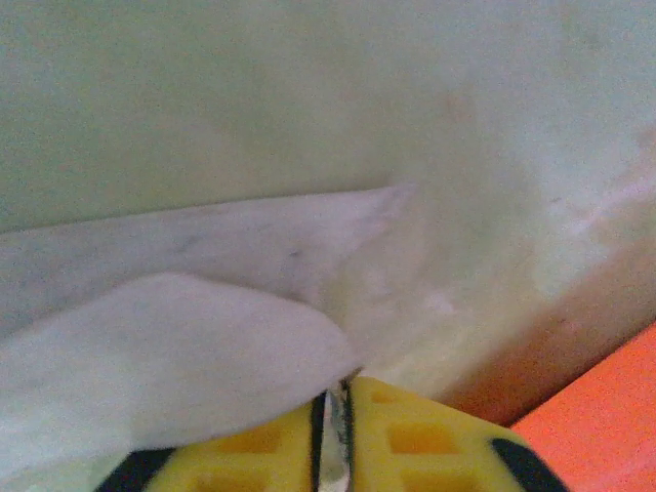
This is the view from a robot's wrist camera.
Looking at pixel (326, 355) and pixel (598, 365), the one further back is pixel (598, 365).
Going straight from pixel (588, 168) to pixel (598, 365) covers 12.6 centimetres.
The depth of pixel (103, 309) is 5.7 centimetres.
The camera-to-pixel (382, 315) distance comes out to 8.6 centimetres.
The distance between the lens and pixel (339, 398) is 8.7 centimetres.
